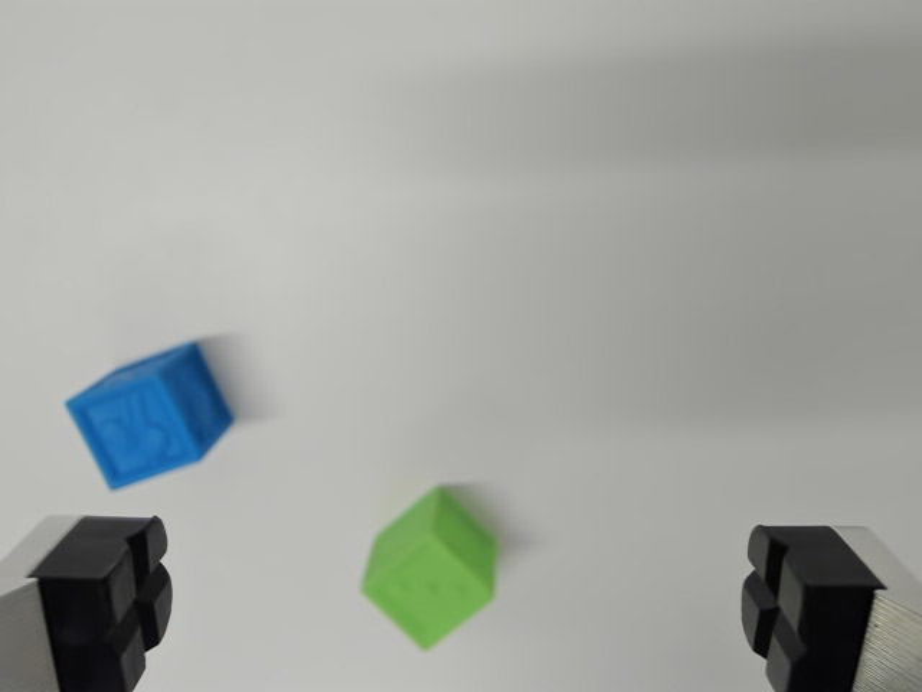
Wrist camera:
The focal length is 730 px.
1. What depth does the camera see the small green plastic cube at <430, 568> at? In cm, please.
39.7 cm
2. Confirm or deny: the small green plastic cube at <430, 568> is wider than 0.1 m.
nope
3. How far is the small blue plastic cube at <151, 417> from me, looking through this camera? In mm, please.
380 mm
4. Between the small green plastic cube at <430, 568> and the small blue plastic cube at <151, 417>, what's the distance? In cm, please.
16.6 cm
